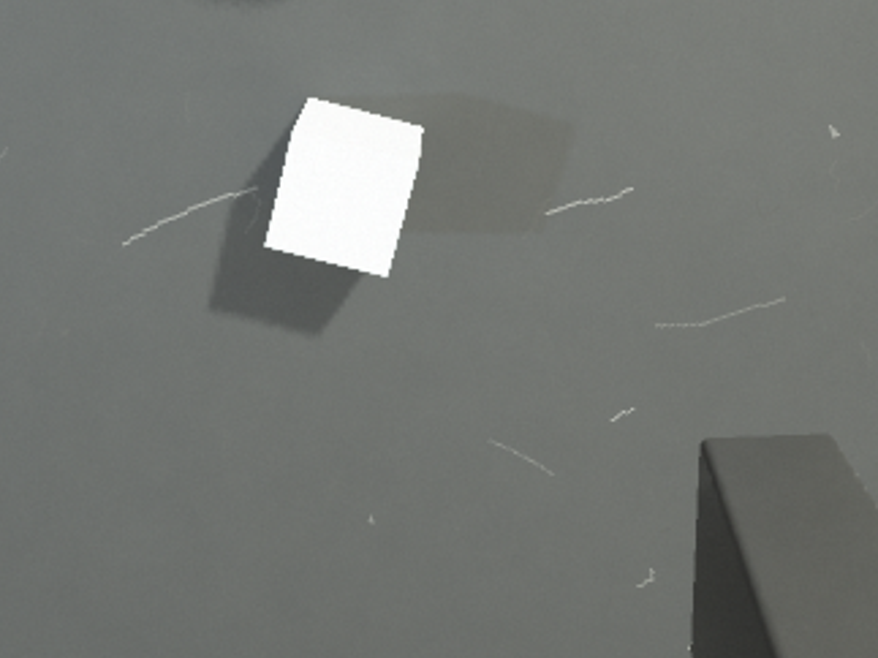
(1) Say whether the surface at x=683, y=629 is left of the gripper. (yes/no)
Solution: no
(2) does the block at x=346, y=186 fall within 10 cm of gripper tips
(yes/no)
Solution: no
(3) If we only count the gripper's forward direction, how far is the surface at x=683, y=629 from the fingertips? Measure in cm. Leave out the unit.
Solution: 17.5
